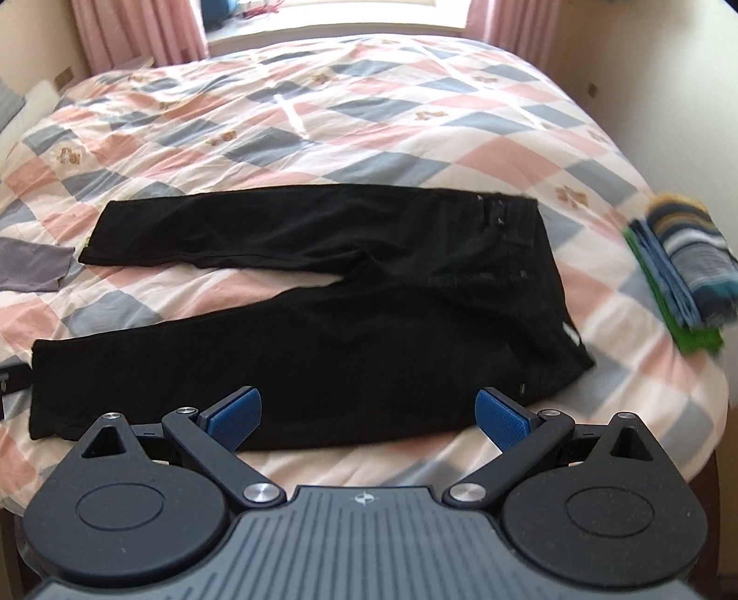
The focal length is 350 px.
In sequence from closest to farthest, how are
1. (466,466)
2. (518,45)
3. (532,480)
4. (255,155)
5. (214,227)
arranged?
(532,480)
(466,466)
(214,227)
(255,155)
(518,45)

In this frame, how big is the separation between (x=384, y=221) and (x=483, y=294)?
0.635 ft

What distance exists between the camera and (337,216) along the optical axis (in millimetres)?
527

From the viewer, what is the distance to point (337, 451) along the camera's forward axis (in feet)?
1.177

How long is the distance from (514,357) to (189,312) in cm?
43.6

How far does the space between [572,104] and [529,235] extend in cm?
71.8

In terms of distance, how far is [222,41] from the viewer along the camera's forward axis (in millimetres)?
1322

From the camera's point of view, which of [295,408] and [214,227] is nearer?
[295,408]

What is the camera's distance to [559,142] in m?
0.636

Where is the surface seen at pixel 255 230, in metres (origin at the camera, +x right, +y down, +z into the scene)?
(-0.180, -0.112, 0.528)

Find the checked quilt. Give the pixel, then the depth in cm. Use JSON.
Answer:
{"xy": [369, 113], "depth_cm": 71.8}

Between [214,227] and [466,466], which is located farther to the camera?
[214,227]

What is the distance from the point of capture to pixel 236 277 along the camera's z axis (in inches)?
18.64

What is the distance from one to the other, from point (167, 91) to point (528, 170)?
1057 mm

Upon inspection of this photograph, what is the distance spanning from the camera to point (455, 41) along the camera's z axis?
1004 mm

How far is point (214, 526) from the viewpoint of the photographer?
1.73 inches

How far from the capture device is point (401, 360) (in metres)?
0.399

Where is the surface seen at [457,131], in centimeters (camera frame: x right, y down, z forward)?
(17.8, -34.1, 62.6)
